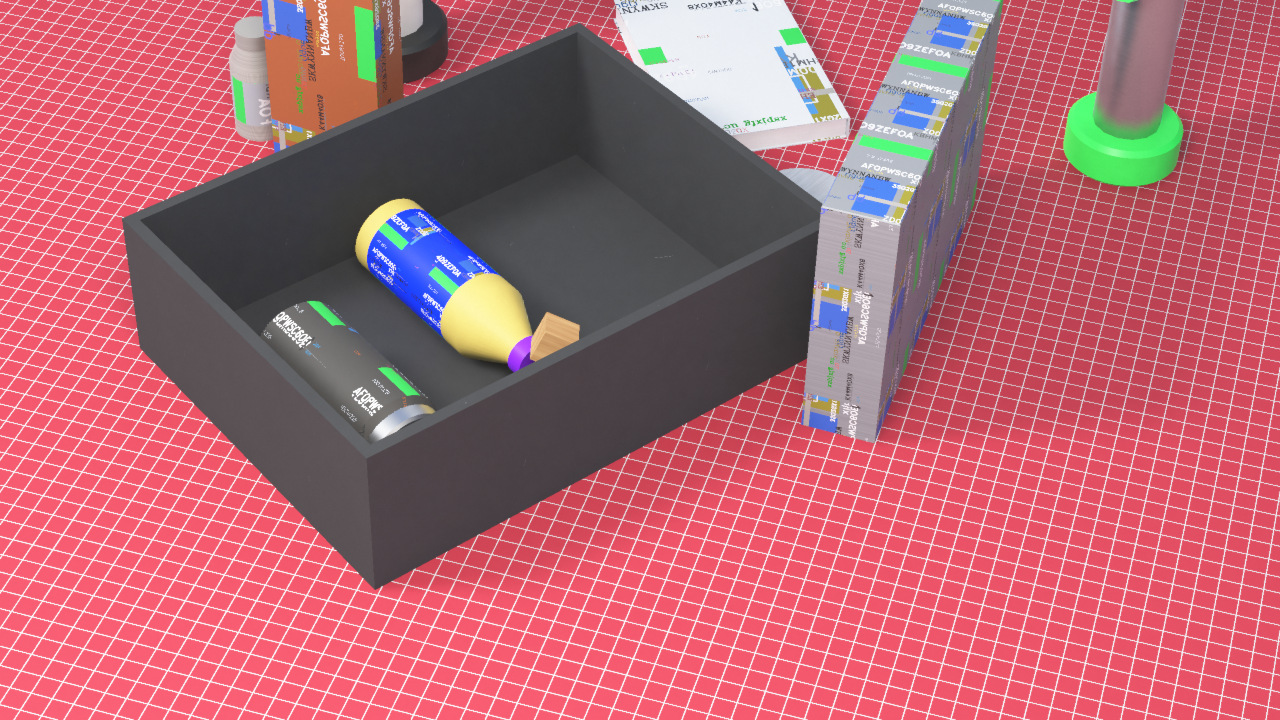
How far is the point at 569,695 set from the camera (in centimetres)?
161.2

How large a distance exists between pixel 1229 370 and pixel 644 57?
21.72 inches

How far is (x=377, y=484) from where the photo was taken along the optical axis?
5.301ft

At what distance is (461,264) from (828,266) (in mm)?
282

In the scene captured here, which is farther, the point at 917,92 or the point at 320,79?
the point at 320,79

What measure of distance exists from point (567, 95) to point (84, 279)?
1.292 feet

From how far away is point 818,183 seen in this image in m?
1.954

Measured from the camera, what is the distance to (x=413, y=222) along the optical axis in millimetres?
1860

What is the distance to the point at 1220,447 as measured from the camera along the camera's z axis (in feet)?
5.896

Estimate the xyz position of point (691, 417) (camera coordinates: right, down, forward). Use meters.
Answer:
(0.036, 0.041, 1.802)

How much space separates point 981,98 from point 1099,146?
0.160m

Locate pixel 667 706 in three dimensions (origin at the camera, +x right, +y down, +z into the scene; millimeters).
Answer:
(17, 218, 1607)

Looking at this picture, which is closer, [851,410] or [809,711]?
[809,711]

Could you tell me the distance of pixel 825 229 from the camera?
1.683 metres

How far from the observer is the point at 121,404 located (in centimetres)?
180.1

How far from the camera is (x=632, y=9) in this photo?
215.1 centimetres

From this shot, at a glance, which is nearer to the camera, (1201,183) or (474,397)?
(474,397)
